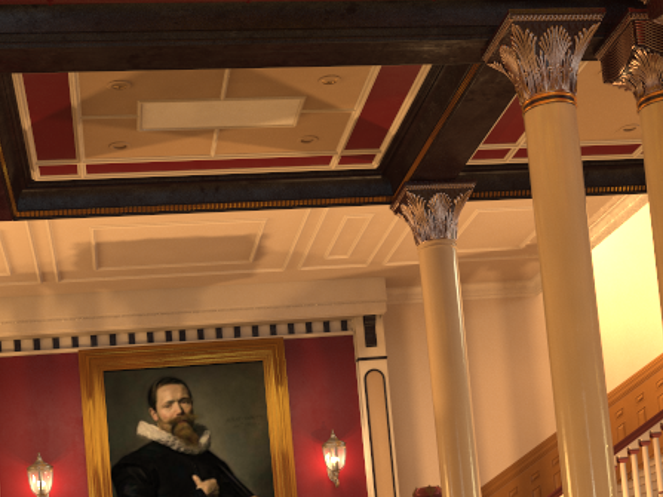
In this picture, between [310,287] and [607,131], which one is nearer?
[607,131]

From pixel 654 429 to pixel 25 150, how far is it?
6.73 meters

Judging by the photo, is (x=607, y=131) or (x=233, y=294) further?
(x=233, y=294)

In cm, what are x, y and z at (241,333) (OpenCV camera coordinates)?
(-114, 107, 1646)

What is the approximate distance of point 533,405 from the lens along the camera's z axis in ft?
55.8

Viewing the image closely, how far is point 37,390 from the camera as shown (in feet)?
51.9

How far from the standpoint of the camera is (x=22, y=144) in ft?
35.9

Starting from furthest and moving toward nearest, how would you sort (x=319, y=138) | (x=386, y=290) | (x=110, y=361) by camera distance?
(x=386, y=290), (x=110, y=361), (x=319, y=138)

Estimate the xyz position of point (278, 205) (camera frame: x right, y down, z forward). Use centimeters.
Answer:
(-50, -37, 1223)

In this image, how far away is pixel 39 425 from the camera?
15.7 metres

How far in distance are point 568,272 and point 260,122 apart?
349 cm

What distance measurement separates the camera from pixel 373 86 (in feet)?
34.7

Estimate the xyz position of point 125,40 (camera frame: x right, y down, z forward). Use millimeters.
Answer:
(-1346, -1294, 8796)

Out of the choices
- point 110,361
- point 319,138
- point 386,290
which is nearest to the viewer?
point 319,138

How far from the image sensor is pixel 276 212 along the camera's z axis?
1368 cm

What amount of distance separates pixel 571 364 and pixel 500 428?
28.3 ft

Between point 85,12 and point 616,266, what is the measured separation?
1067cm

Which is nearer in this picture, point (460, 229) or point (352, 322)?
point (460, 229)

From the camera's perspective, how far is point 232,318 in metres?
16.1

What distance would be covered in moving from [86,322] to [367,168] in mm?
5073

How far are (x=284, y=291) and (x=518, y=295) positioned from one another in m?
3.29

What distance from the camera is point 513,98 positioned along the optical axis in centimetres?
1107

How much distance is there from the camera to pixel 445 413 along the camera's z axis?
11.5 meters
